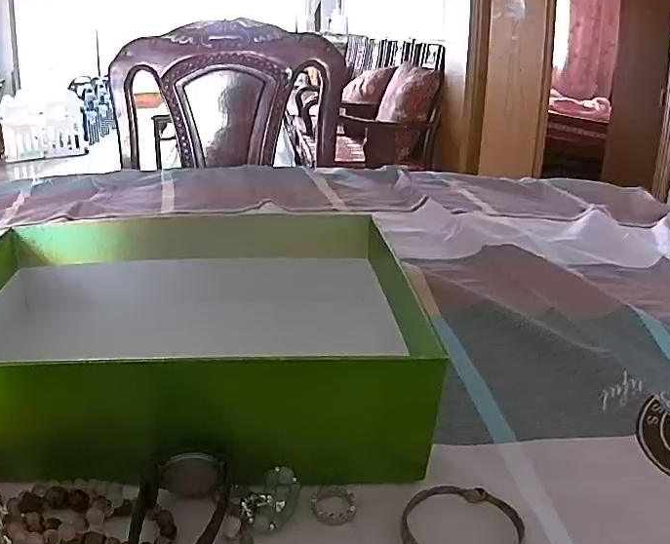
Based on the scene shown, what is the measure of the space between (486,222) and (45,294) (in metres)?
0.48

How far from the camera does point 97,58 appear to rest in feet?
17.23

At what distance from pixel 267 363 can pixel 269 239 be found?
0.20 metres

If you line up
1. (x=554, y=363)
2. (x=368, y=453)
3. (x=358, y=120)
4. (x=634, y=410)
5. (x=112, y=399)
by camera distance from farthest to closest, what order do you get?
(x=358, y=120) → (x=554, y=363) → (x=634, y=410) → (x=368, y=453) → (x=112, y=399)

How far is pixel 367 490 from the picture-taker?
280mm

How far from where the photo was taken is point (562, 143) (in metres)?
3.90

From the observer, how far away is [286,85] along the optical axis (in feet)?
3.64

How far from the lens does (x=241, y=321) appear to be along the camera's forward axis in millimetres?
426

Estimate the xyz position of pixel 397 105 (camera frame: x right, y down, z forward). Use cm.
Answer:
(30.3, -78.3, 273.8)

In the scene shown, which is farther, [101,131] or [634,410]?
[101,131]

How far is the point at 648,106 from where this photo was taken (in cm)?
287.1

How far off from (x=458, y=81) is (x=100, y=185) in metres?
1.93

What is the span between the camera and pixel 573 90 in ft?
18.19

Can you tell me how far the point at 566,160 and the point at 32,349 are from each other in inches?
161.44

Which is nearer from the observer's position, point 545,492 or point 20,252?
point 545,492

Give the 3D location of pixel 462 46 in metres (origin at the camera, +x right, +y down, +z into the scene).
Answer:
(0.534, -0.935, 2.306)

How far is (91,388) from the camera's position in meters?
0.24

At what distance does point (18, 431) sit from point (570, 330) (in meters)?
0.39

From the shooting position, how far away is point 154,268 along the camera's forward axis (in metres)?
0.43

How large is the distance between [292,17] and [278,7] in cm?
16.0

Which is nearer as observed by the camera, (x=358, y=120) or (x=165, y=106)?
(x=165, y=106)

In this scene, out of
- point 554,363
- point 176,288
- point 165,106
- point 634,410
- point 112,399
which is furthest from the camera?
point 165,106

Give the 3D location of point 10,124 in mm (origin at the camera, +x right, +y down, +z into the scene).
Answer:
(-2620, -1373, 4433)
